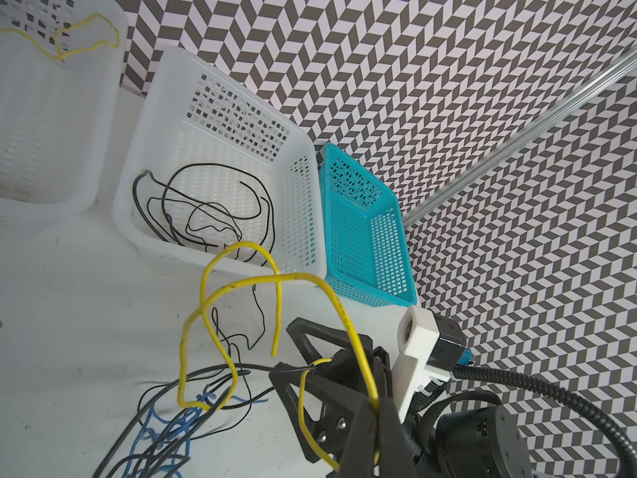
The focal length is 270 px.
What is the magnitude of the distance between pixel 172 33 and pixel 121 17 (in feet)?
0.213

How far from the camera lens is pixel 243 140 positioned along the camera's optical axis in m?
0.615

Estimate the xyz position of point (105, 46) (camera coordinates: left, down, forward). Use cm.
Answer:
(27.3, -23.5, 43.6)

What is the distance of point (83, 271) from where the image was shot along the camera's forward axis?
377mm

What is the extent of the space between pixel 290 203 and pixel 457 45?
44.5cm

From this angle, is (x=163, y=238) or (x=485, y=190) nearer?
(x=163, y=238)

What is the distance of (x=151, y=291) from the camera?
0.404 metres

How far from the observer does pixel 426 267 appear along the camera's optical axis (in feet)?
2.822

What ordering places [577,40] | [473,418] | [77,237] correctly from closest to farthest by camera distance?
[473,418] → [77,237] → [577,40]

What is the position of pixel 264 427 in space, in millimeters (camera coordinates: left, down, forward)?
(75, 257, 392)

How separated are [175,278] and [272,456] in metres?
0.274

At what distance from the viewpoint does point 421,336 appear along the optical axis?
0.602ft

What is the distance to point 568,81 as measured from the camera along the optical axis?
0.573m

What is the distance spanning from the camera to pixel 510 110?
630 mm

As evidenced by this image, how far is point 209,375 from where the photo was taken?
0.389 meters

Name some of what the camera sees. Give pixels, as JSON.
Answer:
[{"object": "yellow cable", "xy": [276, 315]}]

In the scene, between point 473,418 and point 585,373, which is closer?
point 473,418

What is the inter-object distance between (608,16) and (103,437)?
1.024 m
